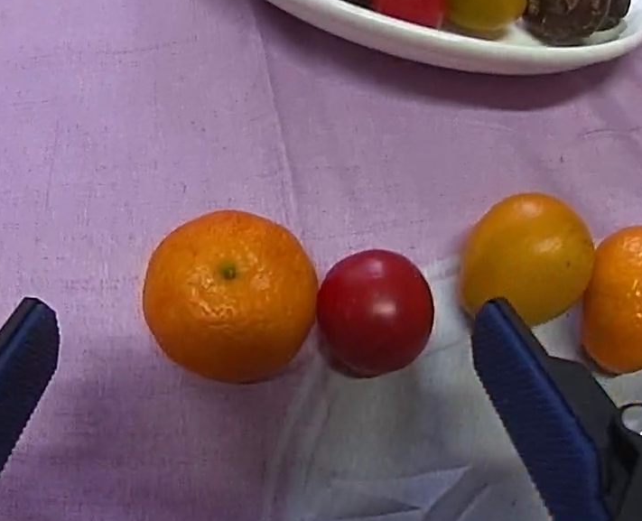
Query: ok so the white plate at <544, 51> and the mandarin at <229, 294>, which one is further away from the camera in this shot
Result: the white plate
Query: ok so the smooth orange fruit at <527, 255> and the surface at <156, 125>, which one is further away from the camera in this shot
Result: the surface at <156, 125>
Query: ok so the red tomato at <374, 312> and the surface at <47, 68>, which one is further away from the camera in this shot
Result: the surface at <47, 68>
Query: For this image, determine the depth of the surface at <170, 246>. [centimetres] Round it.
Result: 13 centimetres
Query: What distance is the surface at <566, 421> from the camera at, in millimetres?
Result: 80 millimetres
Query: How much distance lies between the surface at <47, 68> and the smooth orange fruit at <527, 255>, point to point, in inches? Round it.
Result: 7 inches
